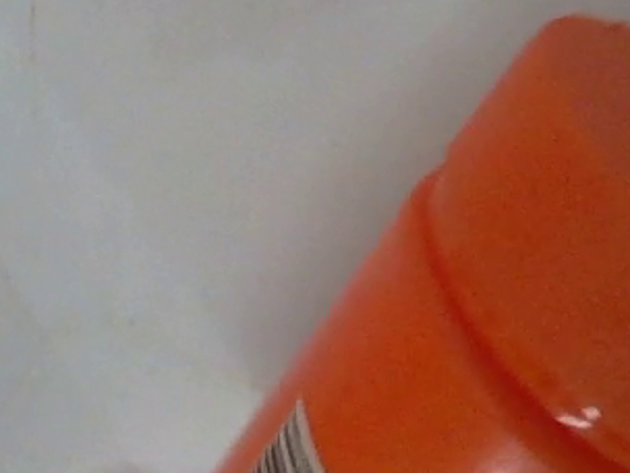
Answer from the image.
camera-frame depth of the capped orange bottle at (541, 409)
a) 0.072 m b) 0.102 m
a
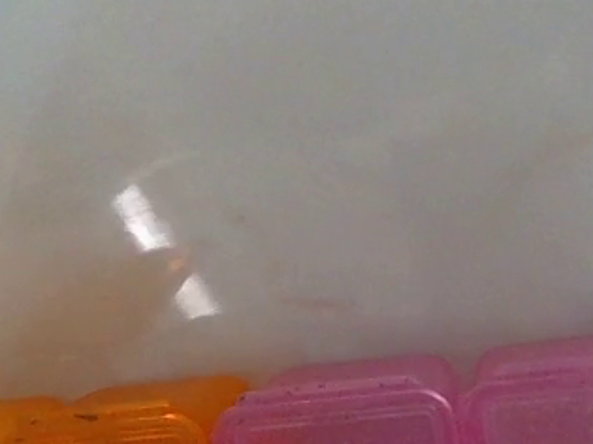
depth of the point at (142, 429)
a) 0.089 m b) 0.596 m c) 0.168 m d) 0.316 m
a
